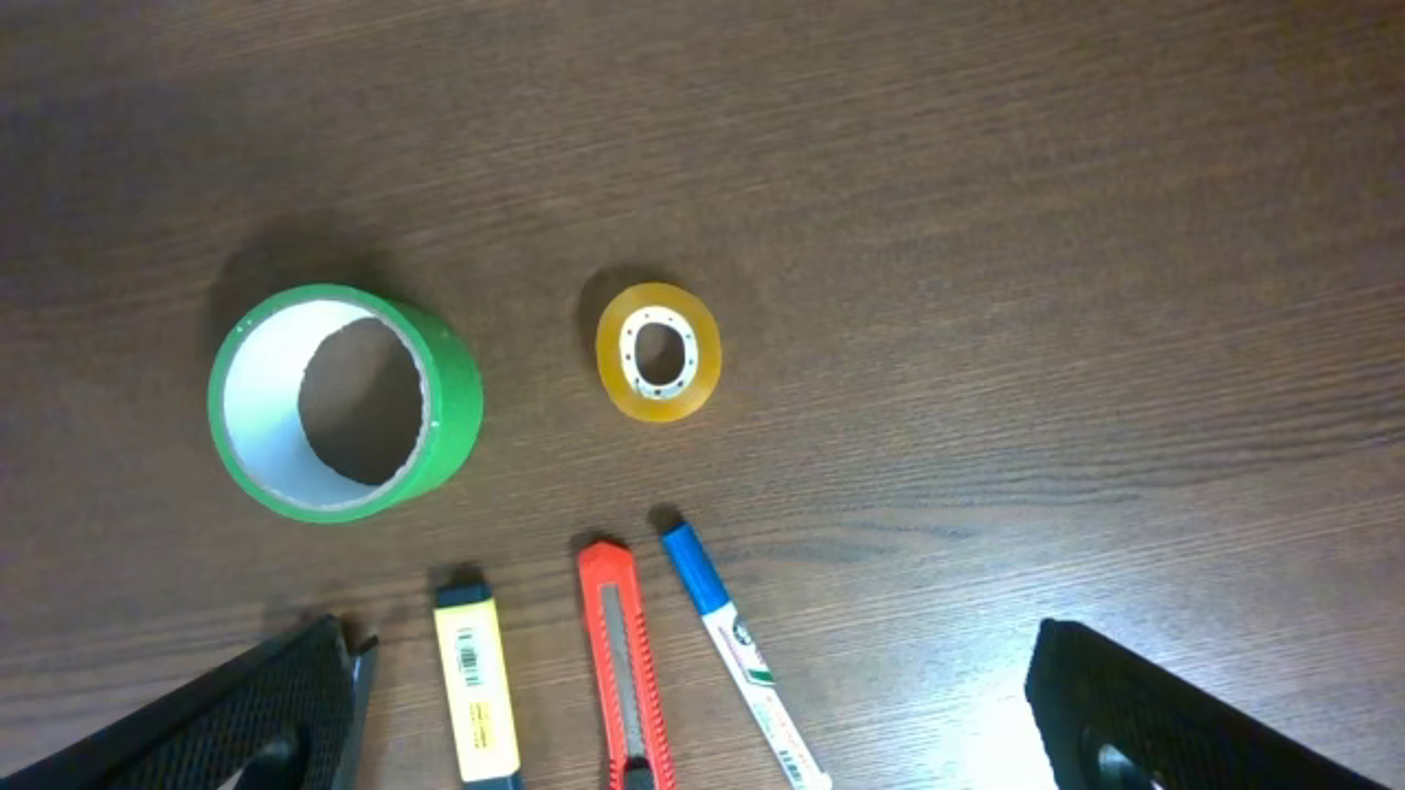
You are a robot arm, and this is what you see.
In the camera image, the green-rimmed tape roll seen at 275,468 is absent from which side of the yellow tape roll seen at 650,303: right or left?
(A) left
(B) right
B
If the screen darkens row by row starting at the top, which of the yellow tape roll seen at 650,303 or the green-rimmed tape roll seen at 275,468 goes dark first?
(A) the green-rimmed tape roll
(B) the yellow tape roll
B
